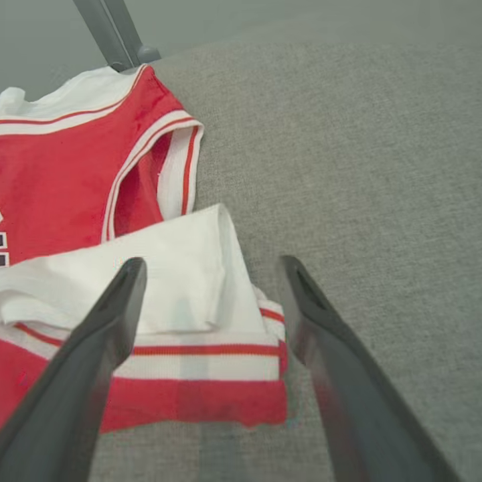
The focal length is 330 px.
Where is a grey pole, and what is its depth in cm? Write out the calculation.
Location: (112, 29)
Endpoints: (95, 41), (132, 20)
Apparent size = √((132 − 95)² + (41 − 20)²) = 43 px
Actual size ≈ 7.4 cm
Distance from the camera = focal length × actual size / apparent size = 330 × 7.4 / 43 = 56.8 cm
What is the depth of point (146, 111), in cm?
22.7
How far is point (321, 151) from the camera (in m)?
0.193
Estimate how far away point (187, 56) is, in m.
0.295
